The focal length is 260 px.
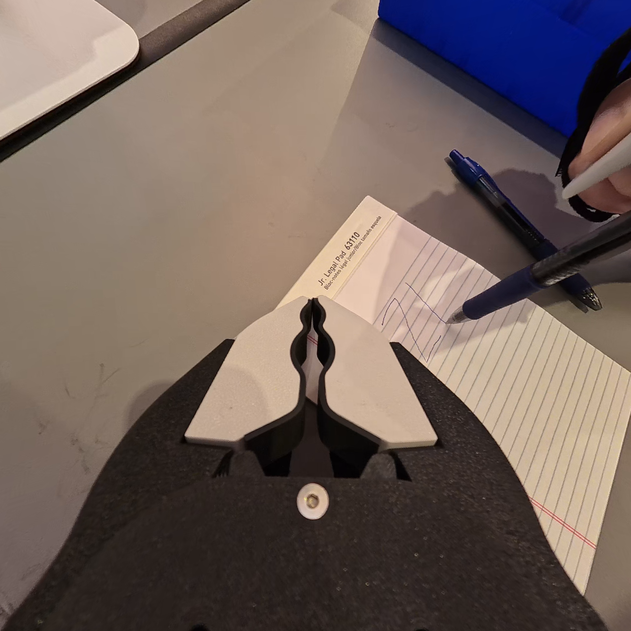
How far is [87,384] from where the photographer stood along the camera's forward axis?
12.8 cm

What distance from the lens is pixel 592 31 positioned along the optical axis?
6.68 inches

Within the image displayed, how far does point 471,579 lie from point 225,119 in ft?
0.79

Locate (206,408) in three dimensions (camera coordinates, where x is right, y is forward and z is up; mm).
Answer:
(-29, 71, -25)

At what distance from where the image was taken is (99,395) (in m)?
0.13

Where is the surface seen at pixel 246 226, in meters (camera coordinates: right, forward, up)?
(-0.042, 0.162, 0.055)

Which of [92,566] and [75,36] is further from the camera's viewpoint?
[75,36]

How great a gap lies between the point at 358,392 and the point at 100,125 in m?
0.23

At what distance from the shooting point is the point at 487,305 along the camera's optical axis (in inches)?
4.78

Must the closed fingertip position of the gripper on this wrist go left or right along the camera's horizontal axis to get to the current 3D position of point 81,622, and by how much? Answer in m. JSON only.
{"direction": "left", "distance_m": 0.031}

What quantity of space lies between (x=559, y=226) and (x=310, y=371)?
0.21 metres

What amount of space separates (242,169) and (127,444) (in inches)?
6.62

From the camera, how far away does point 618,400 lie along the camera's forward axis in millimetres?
160

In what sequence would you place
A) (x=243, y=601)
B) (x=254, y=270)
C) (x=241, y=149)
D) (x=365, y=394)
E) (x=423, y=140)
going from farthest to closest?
(x=423, y=140) → (x=241, y=149) → (x=254, y=270) → (x=365, y=394) → (x=243, y=601)

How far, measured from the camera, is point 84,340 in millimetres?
133

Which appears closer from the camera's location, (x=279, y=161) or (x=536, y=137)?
(x=279, y=161)

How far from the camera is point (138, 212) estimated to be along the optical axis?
15.6 centimetres

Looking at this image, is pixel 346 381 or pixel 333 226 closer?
pixel 346 381

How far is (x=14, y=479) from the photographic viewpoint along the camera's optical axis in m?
0.12

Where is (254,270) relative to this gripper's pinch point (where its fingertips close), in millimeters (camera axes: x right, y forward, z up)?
(-35, 11, 18)

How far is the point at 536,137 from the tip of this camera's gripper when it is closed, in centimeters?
23.9

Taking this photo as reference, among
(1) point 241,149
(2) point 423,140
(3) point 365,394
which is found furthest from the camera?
(2) point 423,140

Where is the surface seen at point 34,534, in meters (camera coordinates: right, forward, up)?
(-0.117, 0.110, -0.091)

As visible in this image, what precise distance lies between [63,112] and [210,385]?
21.7cm

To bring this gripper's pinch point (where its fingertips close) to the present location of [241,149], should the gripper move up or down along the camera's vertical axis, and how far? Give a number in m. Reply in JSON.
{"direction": "up", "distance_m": 0.104}

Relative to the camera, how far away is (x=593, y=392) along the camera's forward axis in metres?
0.16

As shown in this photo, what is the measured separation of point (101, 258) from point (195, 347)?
0.07 meters
